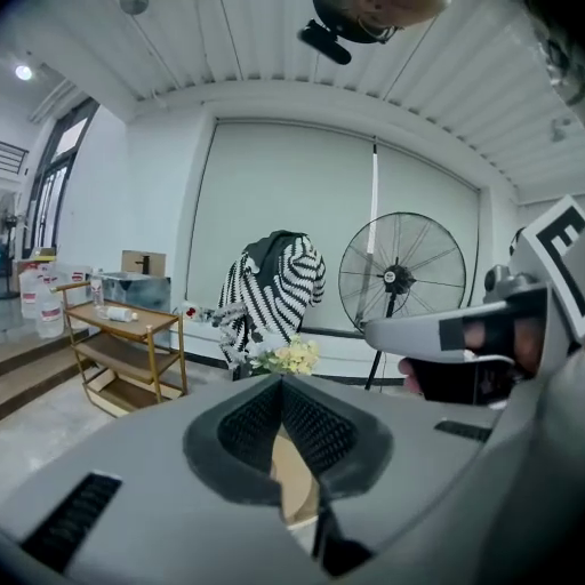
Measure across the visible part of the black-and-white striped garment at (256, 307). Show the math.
Real size ≈ 83.9 cm
Endpoints: (223, 352), (309, 240)
Size in the image = √((309 − 223)² + (352 − 240)²) = 141 px
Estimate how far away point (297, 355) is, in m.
0.496
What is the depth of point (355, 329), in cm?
156.1
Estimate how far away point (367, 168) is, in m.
1.390
